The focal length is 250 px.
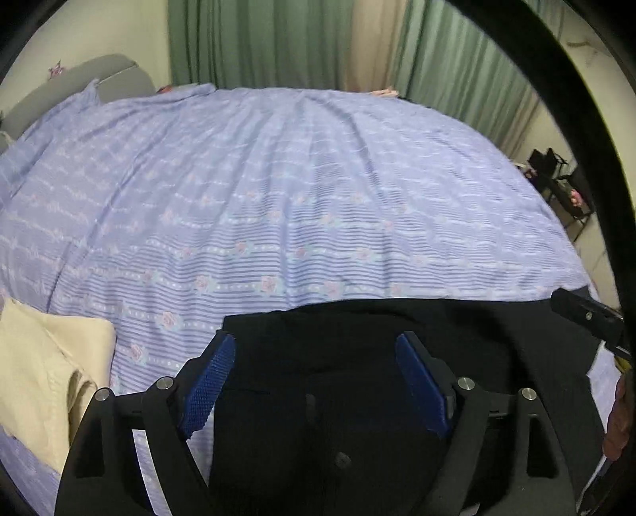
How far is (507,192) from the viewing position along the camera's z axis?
0.522 metres

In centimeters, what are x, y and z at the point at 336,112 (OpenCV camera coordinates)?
(6.7, -49.0, 64.5)

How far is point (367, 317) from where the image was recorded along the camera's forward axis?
0.851 ft

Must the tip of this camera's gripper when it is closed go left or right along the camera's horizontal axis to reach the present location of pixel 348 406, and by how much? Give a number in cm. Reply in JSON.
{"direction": "right", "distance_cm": 3.2}

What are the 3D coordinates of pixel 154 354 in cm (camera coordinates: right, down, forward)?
(-17.9, 9.5, 21.9)

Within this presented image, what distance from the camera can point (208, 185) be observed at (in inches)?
14.76

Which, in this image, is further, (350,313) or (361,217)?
(361,217)

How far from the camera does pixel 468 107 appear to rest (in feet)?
4.612

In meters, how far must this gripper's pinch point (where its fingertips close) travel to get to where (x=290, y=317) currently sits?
0.126

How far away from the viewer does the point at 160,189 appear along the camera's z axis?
0.363 m

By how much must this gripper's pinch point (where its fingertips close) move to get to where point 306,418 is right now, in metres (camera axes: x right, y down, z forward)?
(-0.008, 0.106, 0.069)

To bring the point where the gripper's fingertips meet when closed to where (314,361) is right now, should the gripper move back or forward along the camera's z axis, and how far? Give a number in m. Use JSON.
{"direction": "forward", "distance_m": 0.100}

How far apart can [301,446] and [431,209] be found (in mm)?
405

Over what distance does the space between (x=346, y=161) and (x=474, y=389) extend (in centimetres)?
46.2

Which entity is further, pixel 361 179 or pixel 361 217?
pixel 361 179

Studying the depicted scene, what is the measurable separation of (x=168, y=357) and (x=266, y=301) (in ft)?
0.431

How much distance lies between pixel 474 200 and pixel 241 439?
1.913ft

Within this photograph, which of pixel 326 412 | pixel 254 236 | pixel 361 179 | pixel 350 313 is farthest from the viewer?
pixel 361 179

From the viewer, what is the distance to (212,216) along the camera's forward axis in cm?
33.2

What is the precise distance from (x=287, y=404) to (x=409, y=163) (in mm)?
513

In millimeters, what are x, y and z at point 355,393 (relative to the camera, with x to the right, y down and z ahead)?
(40, 121, 216)

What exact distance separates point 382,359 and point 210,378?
0.196 m

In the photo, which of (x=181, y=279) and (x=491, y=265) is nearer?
(x=181, y=279)

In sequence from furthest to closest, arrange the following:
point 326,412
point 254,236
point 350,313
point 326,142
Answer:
point 326,142 > point 254,236 > point 350,313 > point 326,412

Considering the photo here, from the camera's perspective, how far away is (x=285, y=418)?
0.199m

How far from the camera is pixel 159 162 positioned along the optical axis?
0.417 meters

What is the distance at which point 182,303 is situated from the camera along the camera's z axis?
25.4 centimetres
